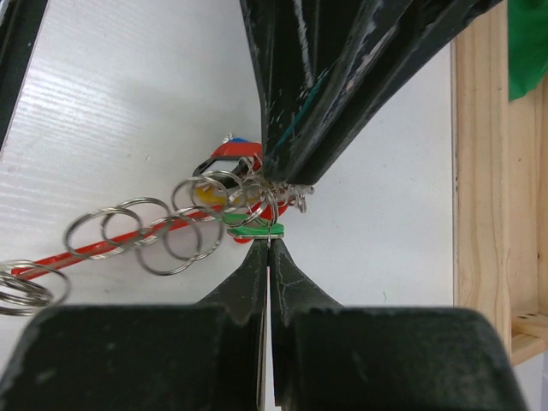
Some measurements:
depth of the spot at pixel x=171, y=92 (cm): 21.2
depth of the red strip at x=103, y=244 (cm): 19.0
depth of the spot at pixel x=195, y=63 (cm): 22.1
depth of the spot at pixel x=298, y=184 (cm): 12.5
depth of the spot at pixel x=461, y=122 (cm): 37.8
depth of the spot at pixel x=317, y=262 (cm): 27.4
